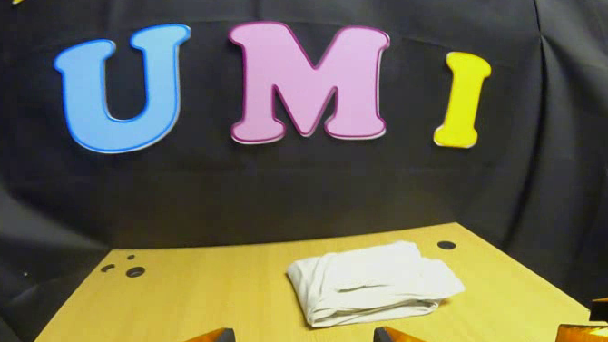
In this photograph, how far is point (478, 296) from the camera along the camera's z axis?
0.498 m

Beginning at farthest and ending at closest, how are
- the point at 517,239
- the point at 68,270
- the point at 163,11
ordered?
the point at 517,239, the point at 68,270, the point at 163,11

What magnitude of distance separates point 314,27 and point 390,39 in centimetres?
18.4

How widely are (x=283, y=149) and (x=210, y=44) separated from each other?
1.044 feet

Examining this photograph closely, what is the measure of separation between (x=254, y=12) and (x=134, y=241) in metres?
0.743

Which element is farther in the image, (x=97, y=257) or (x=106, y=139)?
(x=97, y=257)

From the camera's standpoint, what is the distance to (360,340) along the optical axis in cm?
41.6

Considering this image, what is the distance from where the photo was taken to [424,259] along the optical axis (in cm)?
59.9

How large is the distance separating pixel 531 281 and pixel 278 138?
0.745 metres

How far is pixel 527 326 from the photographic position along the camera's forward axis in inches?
14.65

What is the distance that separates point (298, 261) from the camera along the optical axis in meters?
0.633

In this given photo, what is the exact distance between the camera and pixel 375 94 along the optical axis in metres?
0.645

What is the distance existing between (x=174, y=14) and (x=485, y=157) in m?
0.937

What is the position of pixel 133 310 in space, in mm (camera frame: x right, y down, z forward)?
(-359, 317, 462)

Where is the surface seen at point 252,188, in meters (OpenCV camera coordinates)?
(-0.124, 0.046, 0.693)

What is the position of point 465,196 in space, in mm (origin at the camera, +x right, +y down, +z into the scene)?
(505, 78, 810)

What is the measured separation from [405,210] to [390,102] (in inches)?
13.81

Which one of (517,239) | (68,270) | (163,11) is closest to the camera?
(163,11)

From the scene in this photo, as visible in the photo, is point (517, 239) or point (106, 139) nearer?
point (106, 139)

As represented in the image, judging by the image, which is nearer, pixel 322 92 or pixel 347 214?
pixel 322 92

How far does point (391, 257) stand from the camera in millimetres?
610

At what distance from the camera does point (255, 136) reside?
628 millimetres

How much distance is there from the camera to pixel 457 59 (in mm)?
651
